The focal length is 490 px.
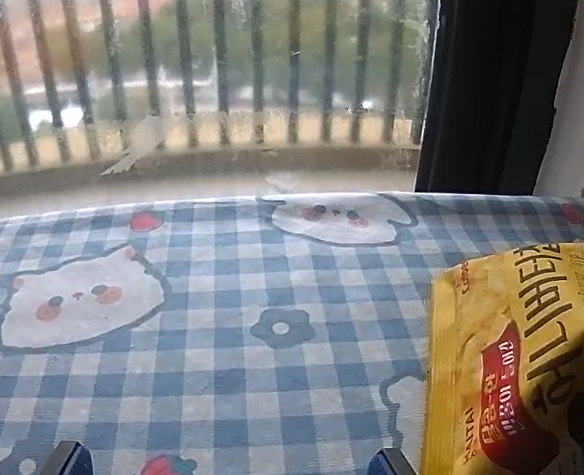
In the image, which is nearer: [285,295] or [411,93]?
[285,295]

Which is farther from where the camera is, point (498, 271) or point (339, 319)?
point (339, 319)

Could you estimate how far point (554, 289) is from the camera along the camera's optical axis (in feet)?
0.580

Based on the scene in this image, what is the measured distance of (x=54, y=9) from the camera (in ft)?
1.429

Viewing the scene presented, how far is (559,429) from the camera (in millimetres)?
151

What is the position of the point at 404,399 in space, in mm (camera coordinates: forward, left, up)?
(216, -55, -74)

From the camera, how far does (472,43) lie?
0.468 metres

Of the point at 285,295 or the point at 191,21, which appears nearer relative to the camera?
the point at 285,295

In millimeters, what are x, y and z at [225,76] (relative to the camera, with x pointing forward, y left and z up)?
(517, 68, 180)

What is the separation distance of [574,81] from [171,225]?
43.0cm

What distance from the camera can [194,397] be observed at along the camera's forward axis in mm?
211

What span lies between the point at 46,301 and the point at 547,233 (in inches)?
14.08

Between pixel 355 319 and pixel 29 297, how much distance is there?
0.630 feet

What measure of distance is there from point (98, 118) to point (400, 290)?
40.8cm

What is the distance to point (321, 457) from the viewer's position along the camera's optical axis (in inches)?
7.45

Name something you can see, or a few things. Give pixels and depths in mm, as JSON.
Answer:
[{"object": "table", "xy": [223, 327], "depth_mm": 248}]

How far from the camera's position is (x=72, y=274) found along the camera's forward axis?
278mm

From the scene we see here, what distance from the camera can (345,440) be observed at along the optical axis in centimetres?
19.6
